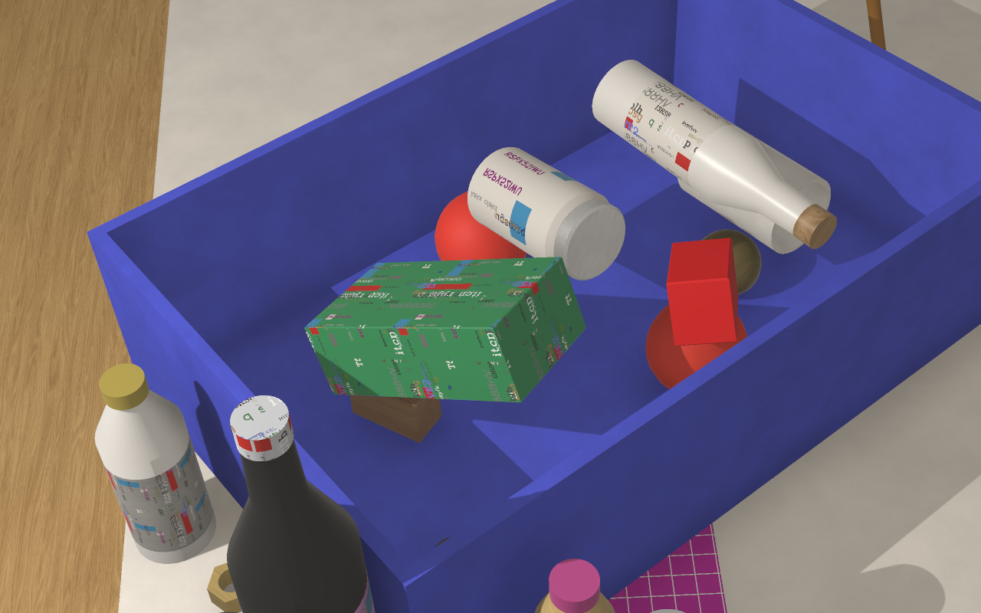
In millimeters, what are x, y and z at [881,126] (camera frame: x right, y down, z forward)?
(327, -150, 1152)

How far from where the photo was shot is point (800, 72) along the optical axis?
120.0 cm

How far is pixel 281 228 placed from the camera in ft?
3.68

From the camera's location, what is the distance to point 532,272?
0.97 metres

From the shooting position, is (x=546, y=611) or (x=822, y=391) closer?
(x=546, y=611)

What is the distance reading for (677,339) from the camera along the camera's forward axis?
99.6 cm

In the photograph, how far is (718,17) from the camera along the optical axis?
1252 mm

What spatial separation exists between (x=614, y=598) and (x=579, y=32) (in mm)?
516

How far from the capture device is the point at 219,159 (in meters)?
1.34

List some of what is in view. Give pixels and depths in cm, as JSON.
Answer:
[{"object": "bottle", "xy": [290, 526], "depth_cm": 74.1}, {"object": "jar", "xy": [546, 212], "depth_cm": 103.7}]

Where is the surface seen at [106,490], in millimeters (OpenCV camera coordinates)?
(-560, 269, 2017)

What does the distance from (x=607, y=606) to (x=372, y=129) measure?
1.540 feet

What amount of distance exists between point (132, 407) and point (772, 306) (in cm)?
53.7

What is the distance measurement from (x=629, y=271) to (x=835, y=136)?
21.6cm

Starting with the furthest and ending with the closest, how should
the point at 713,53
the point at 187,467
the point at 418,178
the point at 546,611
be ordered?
the point at 713,53, the point at 418,178, the point at 187,467, the point at 546,611

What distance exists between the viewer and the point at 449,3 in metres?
1.51

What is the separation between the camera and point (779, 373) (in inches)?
37.06

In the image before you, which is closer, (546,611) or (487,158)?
(546,611)
